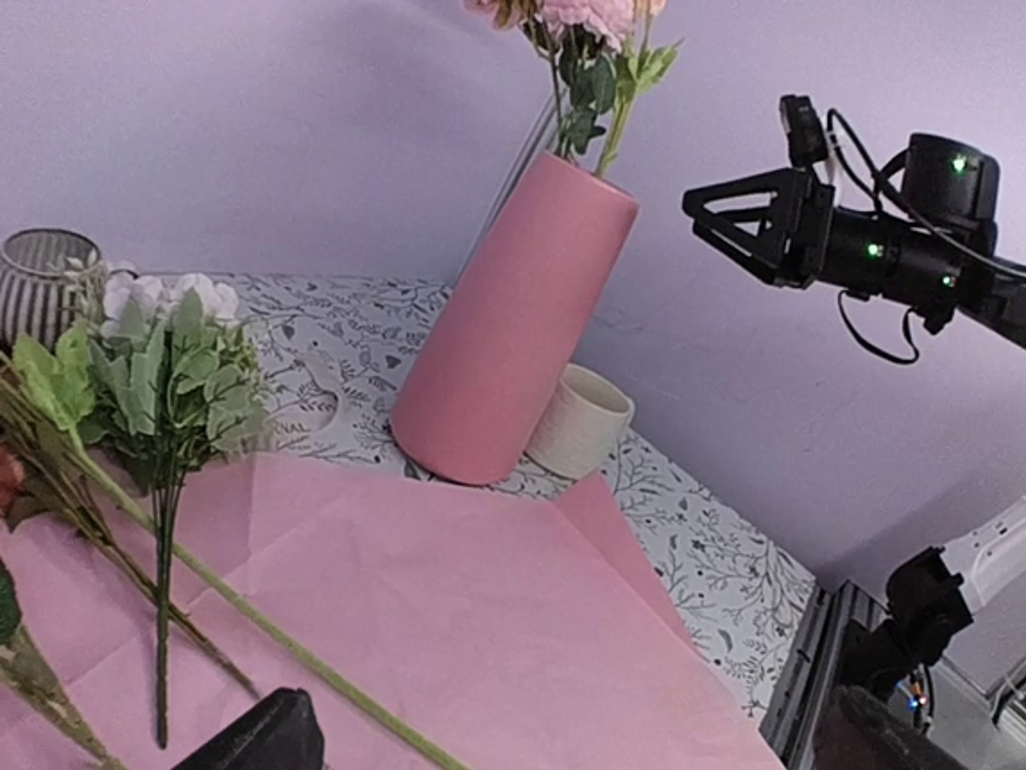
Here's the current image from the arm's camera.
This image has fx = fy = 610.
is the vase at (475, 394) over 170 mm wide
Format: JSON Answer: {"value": false}
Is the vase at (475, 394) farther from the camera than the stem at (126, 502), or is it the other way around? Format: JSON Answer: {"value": "vase"}
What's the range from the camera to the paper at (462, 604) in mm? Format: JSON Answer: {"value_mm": 396}
